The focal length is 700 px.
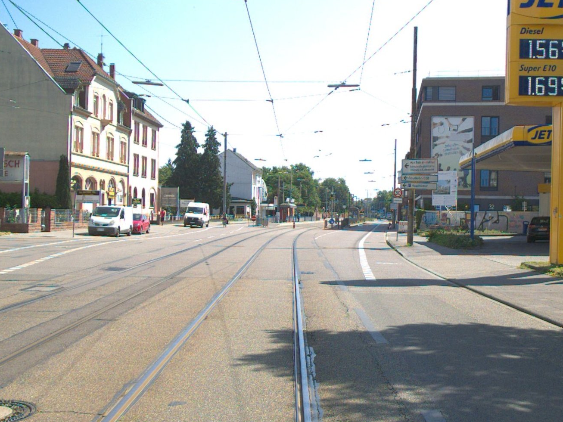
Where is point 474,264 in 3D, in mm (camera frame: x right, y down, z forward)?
(6494, 1707, 23019)

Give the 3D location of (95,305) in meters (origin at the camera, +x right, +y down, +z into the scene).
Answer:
(-2.94, 1.44, 11.19)

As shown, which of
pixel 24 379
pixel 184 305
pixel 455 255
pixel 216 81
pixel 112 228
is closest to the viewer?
pixel 24 379

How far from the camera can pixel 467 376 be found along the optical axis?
6599mm

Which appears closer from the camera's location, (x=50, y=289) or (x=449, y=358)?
(x=449, y=358)

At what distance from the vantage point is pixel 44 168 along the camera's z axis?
57.7 meters

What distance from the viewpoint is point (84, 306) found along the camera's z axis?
11021 millimetres

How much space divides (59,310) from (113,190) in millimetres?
59805

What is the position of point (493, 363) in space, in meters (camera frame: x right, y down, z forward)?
(2.21, 1.52, 7.15)

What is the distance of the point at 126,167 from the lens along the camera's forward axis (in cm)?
7257

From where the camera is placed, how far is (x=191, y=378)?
6416 millimetres

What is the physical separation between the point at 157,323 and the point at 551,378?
525cm

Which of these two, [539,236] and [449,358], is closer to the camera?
[449,358]

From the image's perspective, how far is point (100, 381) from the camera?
631 cm

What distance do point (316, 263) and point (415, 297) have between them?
896cm

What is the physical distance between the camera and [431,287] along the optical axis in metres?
15.0

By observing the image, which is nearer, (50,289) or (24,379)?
(24,379)

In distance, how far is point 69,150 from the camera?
57.7 meters

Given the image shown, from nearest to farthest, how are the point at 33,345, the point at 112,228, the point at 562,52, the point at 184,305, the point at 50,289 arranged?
the point at 33,345 → the point at 184,305 → the point at 50,289 → the point at 562,52 → the point at 112,228

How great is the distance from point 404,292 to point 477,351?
6272mm

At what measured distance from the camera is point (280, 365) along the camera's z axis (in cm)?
698

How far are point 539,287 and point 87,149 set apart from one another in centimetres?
5224

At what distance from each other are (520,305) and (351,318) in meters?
3.87
